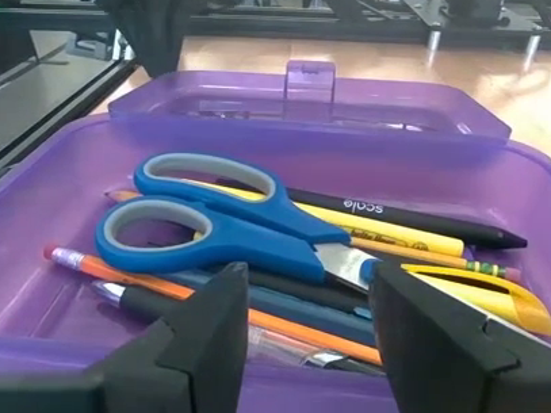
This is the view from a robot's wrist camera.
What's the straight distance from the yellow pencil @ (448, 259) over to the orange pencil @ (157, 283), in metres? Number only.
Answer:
0.114
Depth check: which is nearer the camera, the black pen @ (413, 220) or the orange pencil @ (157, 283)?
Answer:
orange pencil
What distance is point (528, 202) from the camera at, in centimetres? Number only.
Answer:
20.0
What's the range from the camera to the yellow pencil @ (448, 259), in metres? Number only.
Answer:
0.178
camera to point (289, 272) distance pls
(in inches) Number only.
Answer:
6.3
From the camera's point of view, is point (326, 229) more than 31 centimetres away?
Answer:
no
